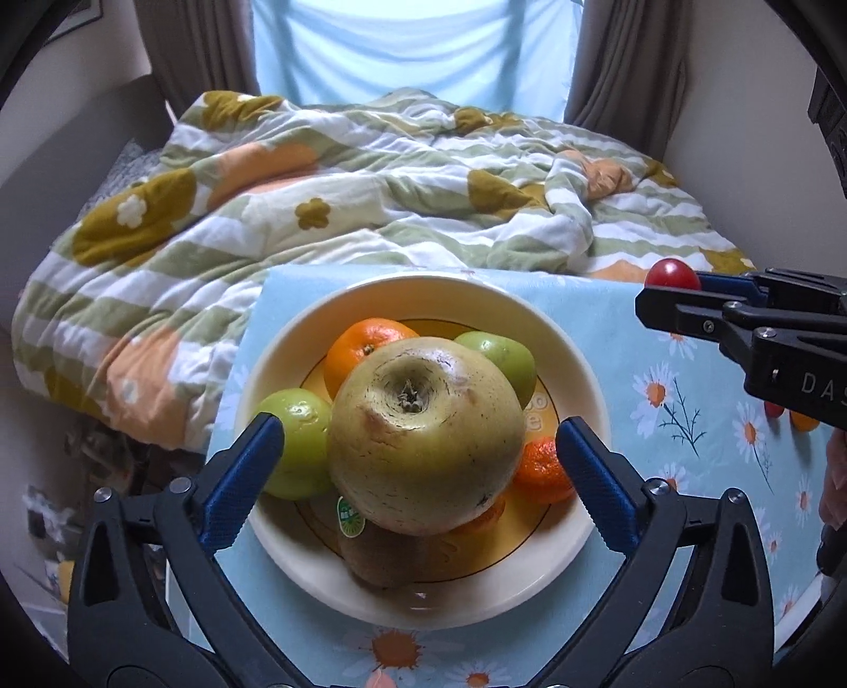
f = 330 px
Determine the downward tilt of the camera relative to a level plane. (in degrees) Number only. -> 58
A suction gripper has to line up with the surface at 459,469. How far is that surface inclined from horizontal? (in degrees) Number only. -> 36
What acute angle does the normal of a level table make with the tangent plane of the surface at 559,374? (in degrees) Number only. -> 24
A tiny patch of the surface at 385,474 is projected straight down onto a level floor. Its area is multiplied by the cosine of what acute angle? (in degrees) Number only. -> 41
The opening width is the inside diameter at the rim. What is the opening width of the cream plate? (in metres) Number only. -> 0.185
